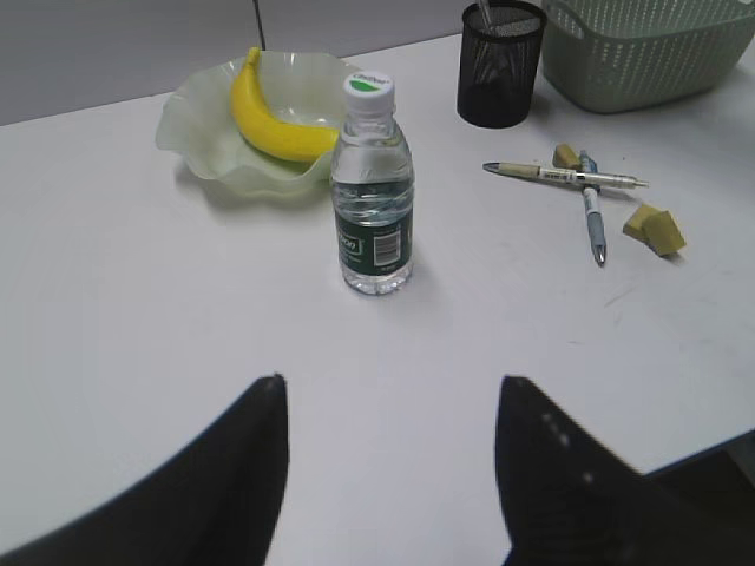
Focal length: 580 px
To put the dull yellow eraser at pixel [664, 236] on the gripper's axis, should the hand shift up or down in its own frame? Down.
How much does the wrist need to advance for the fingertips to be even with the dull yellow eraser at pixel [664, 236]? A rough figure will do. 13 in.
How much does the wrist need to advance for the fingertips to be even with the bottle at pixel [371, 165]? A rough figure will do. 11 in.
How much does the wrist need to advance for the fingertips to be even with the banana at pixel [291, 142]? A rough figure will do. 17 in.
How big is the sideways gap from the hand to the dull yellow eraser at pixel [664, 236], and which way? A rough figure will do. 9 in right.
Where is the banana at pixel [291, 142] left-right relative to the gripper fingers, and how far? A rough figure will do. 3 in left.
